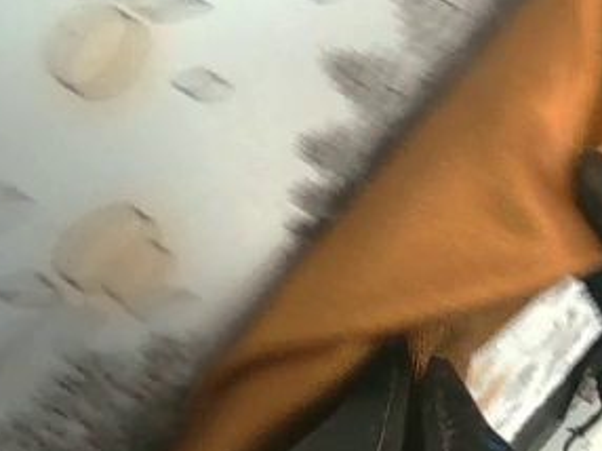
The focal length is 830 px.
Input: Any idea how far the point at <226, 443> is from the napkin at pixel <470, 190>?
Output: 5.0 cm
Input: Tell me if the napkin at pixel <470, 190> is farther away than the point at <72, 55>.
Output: Yep.
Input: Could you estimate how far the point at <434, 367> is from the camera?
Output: The camera is 12.9 cm from the point at <434, 367>.
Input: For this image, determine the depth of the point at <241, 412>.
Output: Maybe 11.6 cm.
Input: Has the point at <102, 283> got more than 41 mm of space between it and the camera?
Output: Yep.
